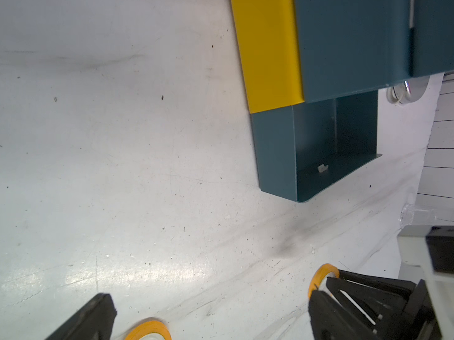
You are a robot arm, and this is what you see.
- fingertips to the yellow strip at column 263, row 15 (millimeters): 227
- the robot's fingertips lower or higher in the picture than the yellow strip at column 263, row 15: lower
